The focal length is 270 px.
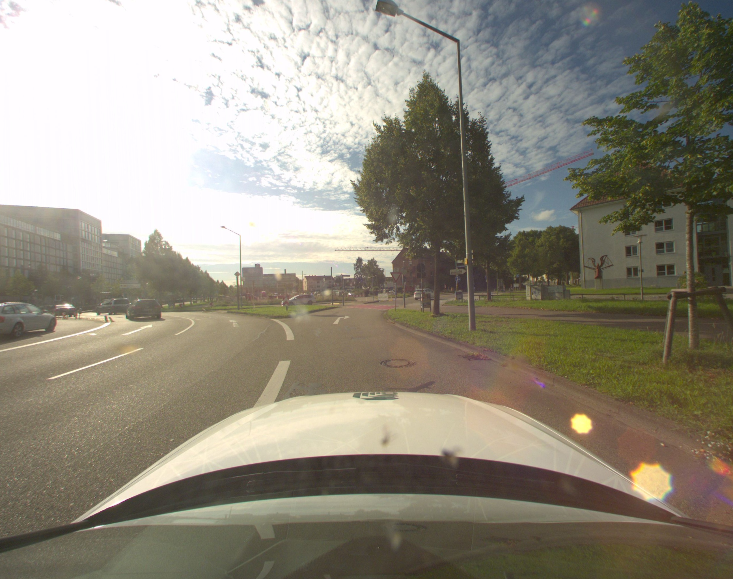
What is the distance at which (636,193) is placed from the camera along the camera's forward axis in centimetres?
450

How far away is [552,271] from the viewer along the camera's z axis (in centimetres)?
7051

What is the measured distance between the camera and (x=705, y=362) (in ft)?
13.7

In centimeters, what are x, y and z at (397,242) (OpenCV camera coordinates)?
(166, -292, 1786)

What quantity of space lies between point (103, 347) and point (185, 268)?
176 ft

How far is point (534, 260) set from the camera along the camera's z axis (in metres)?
54.8

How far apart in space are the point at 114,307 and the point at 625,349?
45.8m

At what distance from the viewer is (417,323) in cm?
1164

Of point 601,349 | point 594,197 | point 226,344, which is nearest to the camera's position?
point 594,197

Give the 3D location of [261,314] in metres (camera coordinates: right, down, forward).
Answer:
(-8.26, 1.99, 20.60)

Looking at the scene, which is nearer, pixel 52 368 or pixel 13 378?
pixel 13 378

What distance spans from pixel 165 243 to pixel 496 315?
2422 inches

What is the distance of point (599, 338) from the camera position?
6.48m

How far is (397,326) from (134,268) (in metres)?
60.1

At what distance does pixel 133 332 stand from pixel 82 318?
1762cm

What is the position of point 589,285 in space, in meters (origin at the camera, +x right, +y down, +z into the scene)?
(30.53, -0.27, 38.38)

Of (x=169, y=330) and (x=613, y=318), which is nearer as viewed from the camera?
(x=613, y=318)

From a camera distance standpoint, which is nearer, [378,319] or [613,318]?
[613,318]

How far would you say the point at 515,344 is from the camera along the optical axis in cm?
622

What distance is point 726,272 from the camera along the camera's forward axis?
99.3 ft

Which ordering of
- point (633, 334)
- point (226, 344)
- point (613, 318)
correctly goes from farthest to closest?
point (613, 318) > point (226, 344) > point (633, 334)

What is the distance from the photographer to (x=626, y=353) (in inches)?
205

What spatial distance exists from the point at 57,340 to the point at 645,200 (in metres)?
17.9
